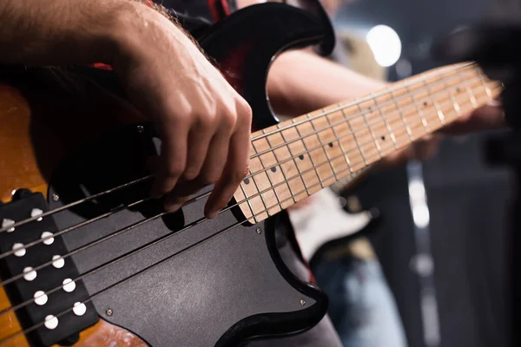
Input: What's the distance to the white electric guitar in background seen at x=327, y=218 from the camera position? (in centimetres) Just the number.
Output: 211.8
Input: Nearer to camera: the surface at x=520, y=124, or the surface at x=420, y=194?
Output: surface at x=520, y=124
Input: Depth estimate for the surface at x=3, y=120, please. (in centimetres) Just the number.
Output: 110.5
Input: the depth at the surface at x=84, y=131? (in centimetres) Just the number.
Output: 114.5
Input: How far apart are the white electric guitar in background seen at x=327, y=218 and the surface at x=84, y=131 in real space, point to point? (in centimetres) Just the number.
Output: 108.5
